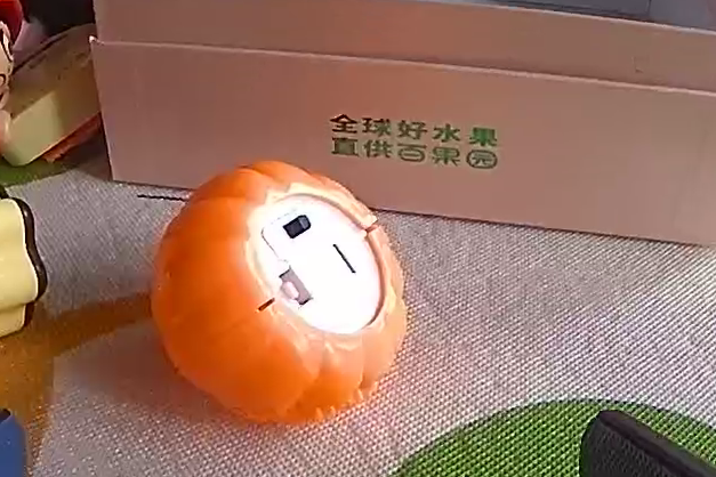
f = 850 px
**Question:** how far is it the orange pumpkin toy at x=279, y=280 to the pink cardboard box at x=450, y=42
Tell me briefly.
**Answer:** 9.2 centimetres or so.

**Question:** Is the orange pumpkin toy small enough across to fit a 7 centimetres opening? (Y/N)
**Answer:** Y.

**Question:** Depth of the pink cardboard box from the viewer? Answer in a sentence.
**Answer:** The depth is 22.4 centimetres.

